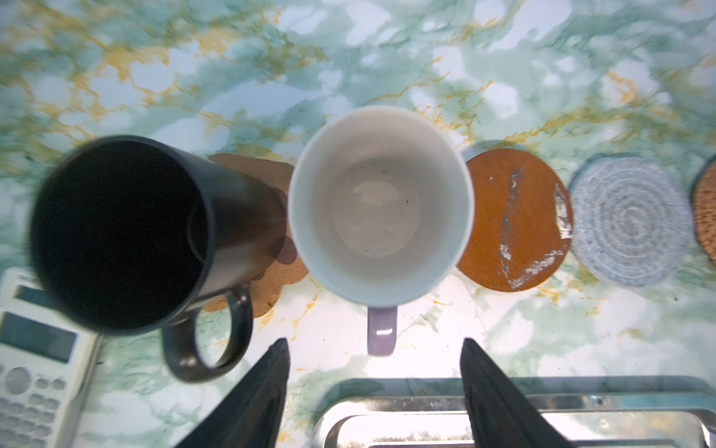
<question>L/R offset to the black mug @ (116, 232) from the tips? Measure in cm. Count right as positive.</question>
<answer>-13.9</answer>
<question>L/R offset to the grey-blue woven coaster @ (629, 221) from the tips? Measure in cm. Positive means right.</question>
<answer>21.8</answer>
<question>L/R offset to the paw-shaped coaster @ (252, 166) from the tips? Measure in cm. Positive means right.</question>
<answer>-9.9</answer>
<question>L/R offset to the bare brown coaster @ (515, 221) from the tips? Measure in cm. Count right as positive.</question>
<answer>11.7</answer>
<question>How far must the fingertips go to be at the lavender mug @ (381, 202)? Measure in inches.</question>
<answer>4.9</answer>
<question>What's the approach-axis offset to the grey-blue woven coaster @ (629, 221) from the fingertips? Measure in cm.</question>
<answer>12.0</answer>
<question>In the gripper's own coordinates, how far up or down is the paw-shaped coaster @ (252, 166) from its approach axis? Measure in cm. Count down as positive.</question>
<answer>-2.3</answer>
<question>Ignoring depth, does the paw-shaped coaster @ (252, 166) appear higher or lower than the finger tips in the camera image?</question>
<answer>higher</answer>
